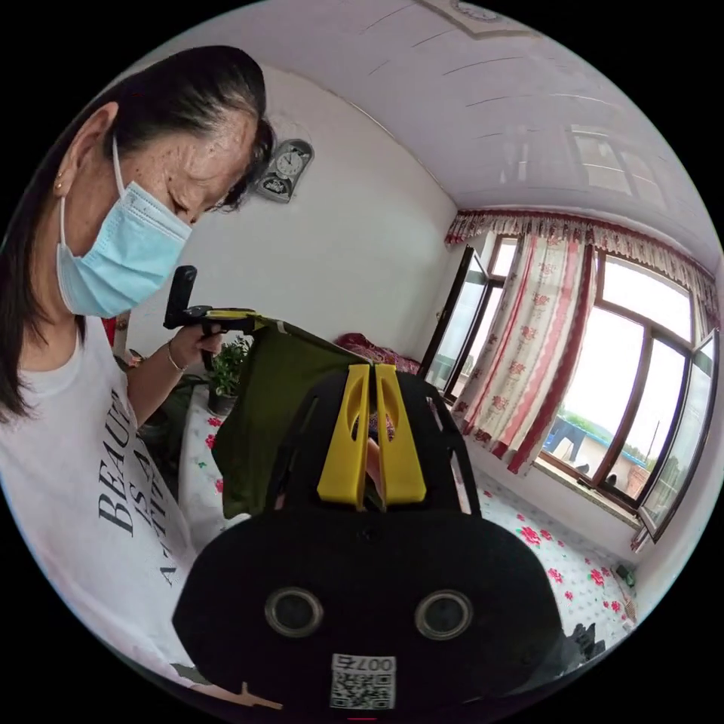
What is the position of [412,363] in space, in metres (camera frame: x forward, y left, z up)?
(2.039, -0.491, 0.057)

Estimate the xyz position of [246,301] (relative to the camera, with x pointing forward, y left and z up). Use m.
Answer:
(1.294, 0.799, 0.471)

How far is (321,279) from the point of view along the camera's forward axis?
60.69 inches

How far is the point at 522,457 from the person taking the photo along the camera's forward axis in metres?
1.295

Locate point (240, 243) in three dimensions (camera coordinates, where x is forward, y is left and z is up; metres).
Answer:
(1.125, 0.803, 0.837)

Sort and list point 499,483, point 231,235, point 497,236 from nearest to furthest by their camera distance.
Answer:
point 231,235 < point 499,483 < point 497,236

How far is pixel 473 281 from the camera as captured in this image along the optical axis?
6.773 ft

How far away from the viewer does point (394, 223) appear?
1.675 meters

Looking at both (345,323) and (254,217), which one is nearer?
(254,217)

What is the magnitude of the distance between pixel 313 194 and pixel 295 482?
5.913 feet

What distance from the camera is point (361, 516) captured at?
48 millimetres

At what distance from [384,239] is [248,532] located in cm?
205.2

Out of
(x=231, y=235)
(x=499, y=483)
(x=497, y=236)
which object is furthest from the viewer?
(x=497, y=236)

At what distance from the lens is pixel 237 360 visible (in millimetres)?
1020

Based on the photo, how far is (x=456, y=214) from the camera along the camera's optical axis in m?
2.017

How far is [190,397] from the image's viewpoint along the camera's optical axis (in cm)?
113.3

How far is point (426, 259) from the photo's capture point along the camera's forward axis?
2.018m

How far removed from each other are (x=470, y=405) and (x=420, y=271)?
141.5cm

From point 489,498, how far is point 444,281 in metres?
2.219

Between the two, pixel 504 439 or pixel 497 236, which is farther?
pixel 497 236

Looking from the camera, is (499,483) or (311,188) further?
(499,483)

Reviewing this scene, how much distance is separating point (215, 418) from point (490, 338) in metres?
2.155

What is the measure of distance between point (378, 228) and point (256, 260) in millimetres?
1068
